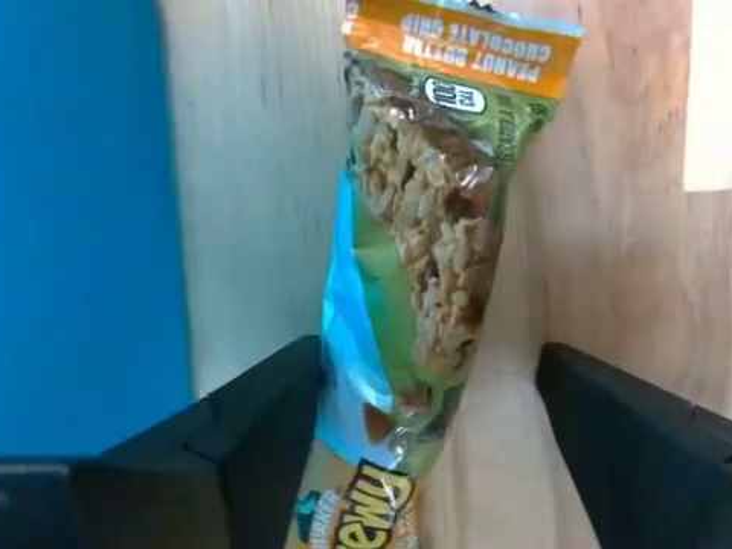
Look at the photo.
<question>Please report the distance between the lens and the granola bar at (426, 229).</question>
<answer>about 0.074 meters</answer>
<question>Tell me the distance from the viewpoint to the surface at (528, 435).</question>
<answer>about 0.103 meters</answer>
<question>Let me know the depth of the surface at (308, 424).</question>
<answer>about 0.091 meters</answer>
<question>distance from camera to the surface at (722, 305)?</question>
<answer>about 0.092 meters</answer>
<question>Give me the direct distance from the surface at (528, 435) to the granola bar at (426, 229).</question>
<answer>about 0.056 meters</answer>
